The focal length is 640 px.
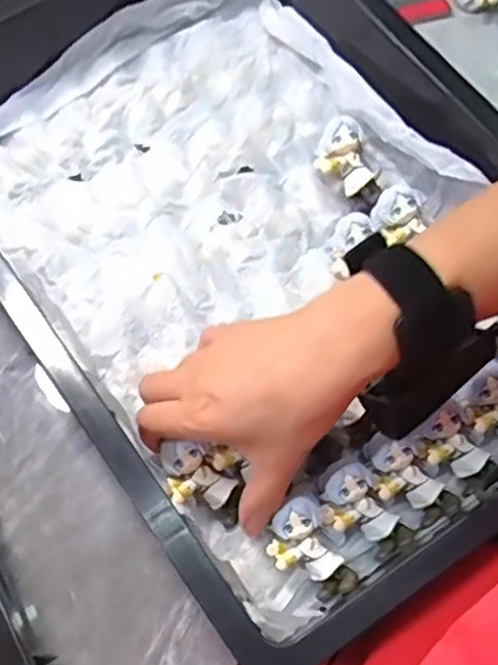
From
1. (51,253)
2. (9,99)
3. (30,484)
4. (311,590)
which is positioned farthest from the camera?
(9,99)

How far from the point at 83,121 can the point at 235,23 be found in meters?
0.13

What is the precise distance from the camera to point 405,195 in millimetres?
444

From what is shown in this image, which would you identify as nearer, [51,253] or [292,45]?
[51,253]

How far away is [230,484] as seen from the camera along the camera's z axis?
357 millimetres

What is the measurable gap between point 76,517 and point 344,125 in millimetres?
312

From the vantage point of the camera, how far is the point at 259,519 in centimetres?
34.2

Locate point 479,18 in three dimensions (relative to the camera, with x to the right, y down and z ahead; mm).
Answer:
(175, -228, 568)

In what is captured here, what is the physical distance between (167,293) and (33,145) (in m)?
0.16

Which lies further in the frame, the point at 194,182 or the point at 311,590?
the point at 194,182

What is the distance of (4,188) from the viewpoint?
0.47 m

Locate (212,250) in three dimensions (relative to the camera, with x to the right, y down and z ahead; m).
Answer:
(-0.026, -0.050, 0.456)

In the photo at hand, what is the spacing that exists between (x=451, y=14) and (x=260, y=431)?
0.42m

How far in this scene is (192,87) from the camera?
524 mm

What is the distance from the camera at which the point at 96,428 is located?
0.33 metres

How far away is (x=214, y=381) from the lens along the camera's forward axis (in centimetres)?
32.3

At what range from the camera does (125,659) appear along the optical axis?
1.138 feet

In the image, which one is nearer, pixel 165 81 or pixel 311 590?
pixel 311 590

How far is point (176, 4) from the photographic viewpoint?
1.712 ft

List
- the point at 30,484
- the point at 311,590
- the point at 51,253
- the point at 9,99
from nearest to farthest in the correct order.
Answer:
the point at 311,590 < the point at 30,484 < the point at 51,253 < the point at 9,99

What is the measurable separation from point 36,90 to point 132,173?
9.2 centimetres

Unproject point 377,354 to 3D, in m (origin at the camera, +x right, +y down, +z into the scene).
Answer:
(0.058, 0.013, 0.295)

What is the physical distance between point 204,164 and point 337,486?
253 millimetres
